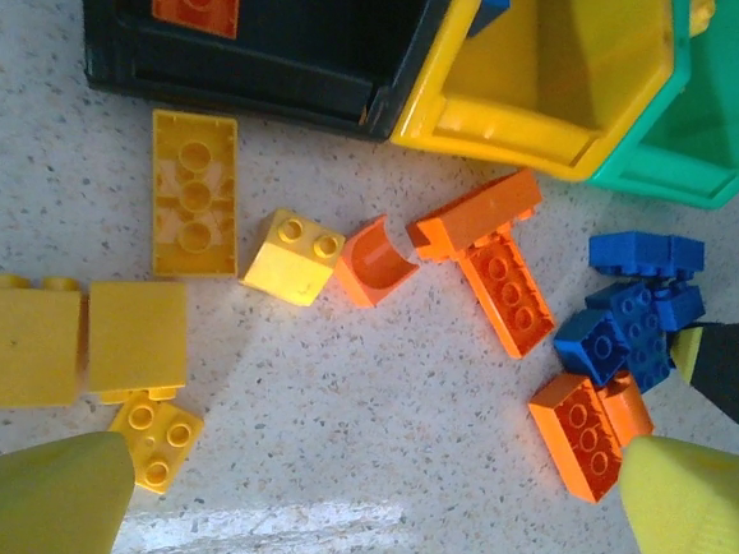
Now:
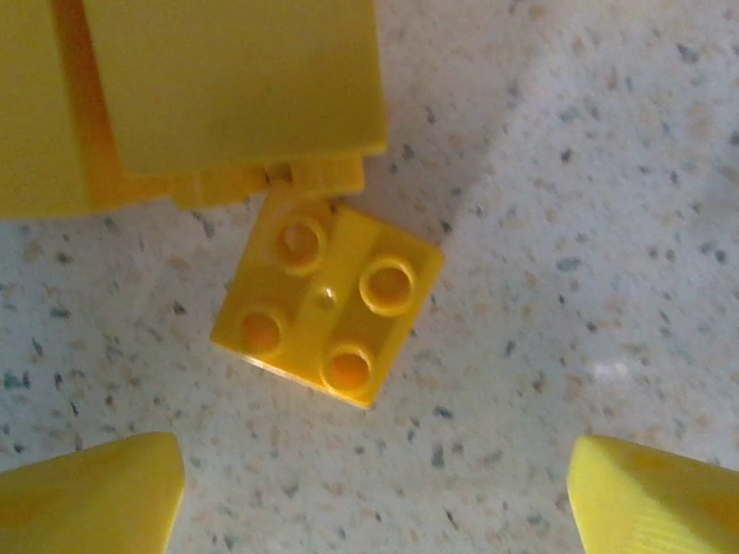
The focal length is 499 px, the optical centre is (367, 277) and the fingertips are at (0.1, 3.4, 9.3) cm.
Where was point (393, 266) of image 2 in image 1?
[182, 426]
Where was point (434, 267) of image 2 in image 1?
[199, 427]
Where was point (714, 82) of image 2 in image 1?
[314, 355]
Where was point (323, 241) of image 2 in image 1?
[153, 416]
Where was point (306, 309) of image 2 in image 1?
[140, 446]
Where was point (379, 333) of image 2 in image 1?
[173, 456]
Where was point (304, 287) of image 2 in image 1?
[140, 436]
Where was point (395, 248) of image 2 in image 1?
[183, 418]
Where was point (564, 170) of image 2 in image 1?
[258, 386]
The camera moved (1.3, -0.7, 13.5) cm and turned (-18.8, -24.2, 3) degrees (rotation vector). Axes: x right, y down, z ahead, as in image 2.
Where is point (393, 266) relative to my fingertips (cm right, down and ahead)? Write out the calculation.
In image 1: (182, 426)
Lens distortion: small, but the point shifts too little to triangulate reliably
Estimated depth ≈ 8.2 cm
Right of the camera = (x − centre x) × depth / focal length = (393 − 367) × 8.2 / 499 = 0.4 cm
Down from the camera = (y − centre y) × depth / focal length = (266 − 277) × 8.2 / 499 = -0.2 cm
From the fingertips = (right, down, depth) − fingertips = (0.4, -0.2, 8.2) − (0.1, 3.4, 9.3) = (0.3, -3.6, -1.1) cm
Would closing now pinch that exact spot? no
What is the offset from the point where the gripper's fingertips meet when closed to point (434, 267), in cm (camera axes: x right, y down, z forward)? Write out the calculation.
In image 1: (199, 427)
Lens distortion: small, but the point shifts too little to triangulate reliably
Estimated depth ≈ 8.3 cm
Right of the camera = (x − centre x) × depth / focal length = (434 − 367) × 8.3 / 499 = 1.1 cm
Down from the camera = (y − centre y) × depth / focal length = (267 − 277) × 8.3 / 499 = -0.2 cm
From the fingertips = (right, down, depth) − fingertips = (1.1, -0.2, 8.3) − (0.1, 3.4, 9.3) = (1.0, -3.6, -1.0) cm
Would closing now pinch that exact spot? no
